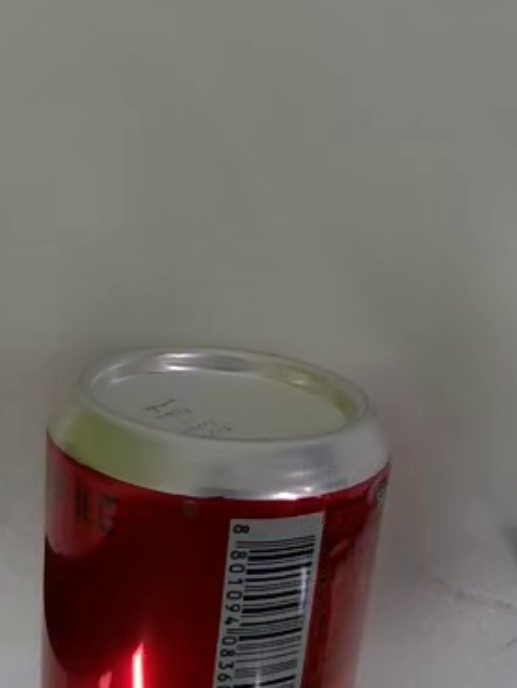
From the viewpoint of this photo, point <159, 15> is 0.124 meters away.
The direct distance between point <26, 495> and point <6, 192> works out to 0.061 meters.
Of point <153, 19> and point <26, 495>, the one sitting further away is point <26, 495>.
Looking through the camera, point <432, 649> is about 0.144 meters away.
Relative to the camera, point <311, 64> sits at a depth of 0.122 meters.
